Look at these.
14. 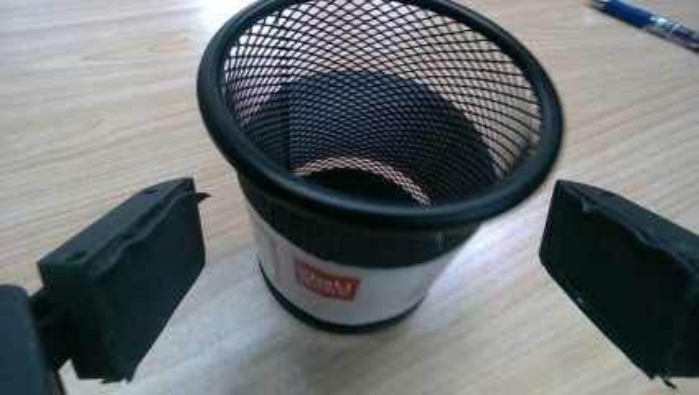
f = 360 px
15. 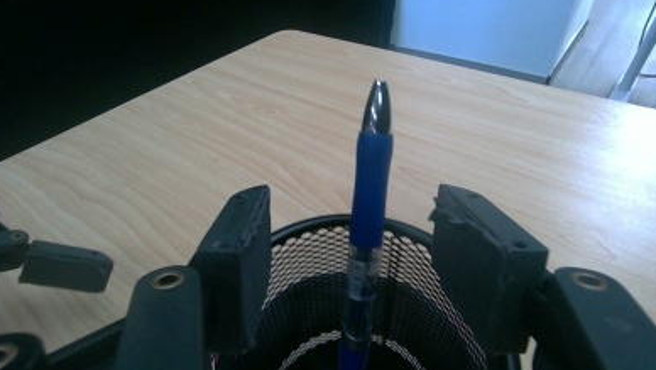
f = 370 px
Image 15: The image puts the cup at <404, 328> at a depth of 6.3 inches.
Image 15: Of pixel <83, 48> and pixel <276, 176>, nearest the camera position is pixel <276, 176>.
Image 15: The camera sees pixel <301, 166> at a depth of 12.5 inches.
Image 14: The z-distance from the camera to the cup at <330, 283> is 4.3 inches.
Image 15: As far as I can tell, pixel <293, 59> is 19.4 inches from the camera.
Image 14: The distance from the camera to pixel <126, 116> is 8.1 inches.
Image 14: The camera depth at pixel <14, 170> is 7.1 inches.
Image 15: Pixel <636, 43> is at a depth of 75.5 inches.
